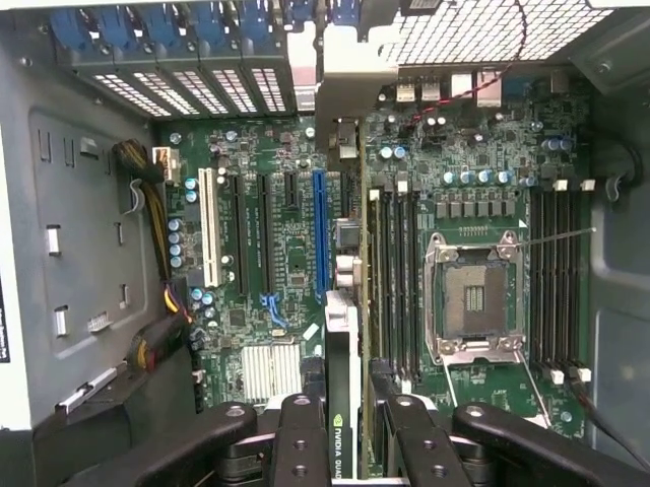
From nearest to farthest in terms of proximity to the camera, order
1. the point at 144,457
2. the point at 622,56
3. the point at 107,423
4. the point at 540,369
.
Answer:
1. the point at 144,457
2. the point at 107,423
3. the point at 622,56
4. the point at 540,369

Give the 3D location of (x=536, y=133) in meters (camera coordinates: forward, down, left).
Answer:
(0.300, -0.087, -0.161)

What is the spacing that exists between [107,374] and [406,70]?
0.263 m

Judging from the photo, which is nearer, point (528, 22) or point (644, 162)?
point (528, 22)

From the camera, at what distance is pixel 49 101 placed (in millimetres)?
183

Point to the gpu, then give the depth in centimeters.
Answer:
(343,405), 12.9 centimeters

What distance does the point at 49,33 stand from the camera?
183mm

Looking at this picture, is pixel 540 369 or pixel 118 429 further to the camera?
pixel 540 369

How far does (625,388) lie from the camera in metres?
0.278

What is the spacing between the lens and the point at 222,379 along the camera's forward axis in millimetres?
311

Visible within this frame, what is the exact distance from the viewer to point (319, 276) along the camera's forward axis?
30.1cm

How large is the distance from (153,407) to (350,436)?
14.6 cm

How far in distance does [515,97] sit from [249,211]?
0.217 metres

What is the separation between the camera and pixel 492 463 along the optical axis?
9.3 centimetres

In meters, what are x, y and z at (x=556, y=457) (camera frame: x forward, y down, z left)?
(0.081, 0.043, -0.048)

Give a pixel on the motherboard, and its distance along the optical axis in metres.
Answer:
(288, 253), 0.304 metres

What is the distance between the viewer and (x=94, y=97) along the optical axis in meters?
0.221

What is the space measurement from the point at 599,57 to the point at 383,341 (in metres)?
0.230

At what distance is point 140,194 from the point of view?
10.19 inches
